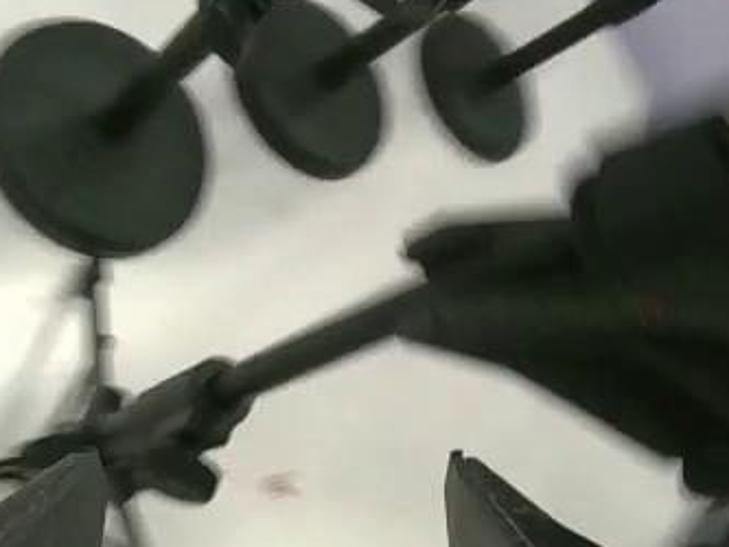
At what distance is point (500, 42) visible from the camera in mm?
647

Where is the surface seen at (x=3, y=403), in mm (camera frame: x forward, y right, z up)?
(337, -147, -53)

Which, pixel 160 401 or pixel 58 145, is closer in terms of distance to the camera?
pixel 160 401

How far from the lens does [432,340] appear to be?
0.529 ft

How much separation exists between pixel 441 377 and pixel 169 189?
207 millimetres

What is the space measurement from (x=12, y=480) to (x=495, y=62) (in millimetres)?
437

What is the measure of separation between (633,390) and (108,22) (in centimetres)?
34.6

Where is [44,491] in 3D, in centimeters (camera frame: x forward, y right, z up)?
(11.8, -4.6, -3.1)

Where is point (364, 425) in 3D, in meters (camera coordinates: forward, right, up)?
(0.469, 0.000, -0.084)

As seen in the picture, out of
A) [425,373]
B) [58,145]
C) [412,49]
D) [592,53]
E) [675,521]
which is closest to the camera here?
[58,145]

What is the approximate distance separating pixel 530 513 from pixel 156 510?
0.952ft

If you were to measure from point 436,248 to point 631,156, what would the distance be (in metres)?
0.040

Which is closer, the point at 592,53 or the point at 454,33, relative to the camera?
the point at 454,33

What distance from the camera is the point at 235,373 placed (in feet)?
0.712

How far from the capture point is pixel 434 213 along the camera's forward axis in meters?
0.564

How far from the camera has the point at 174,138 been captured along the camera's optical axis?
420 mm

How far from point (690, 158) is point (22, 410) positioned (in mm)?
294

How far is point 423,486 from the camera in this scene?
0.486 metres

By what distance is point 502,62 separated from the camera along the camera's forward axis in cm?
62.0

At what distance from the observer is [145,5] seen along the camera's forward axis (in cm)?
45.3

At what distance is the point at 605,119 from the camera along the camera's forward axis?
75.9 centimetres

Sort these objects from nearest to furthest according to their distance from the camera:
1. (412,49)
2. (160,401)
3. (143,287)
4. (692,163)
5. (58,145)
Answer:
(692,163) < (160,401) < (58,145) < (143,287) < (412,49)

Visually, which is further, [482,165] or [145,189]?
[482,165]
